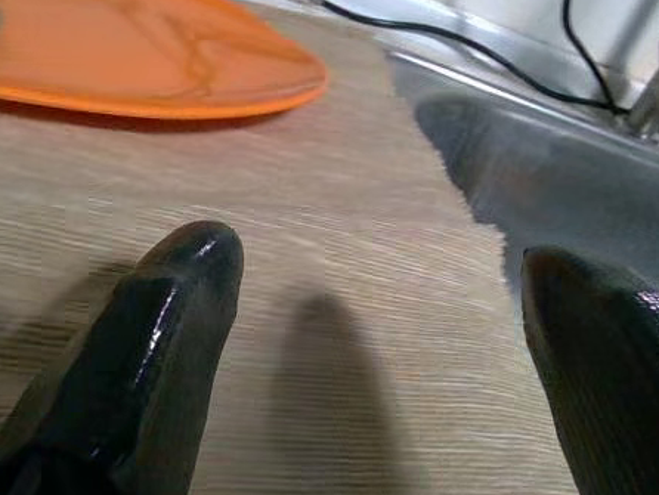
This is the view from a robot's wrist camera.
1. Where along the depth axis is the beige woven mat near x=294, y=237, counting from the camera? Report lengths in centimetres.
Around 15.6 cm.
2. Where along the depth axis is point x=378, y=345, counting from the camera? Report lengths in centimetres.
Around 13.9 cm.
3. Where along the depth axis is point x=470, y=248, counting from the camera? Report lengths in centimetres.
Around 18.7 cm.
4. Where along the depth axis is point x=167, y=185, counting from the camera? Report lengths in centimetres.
Around 16.7 cm.
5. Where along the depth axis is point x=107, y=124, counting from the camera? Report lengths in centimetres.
Around 18.4 cm.
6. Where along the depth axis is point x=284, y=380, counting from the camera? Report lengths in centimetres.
Around 11.9 cm.
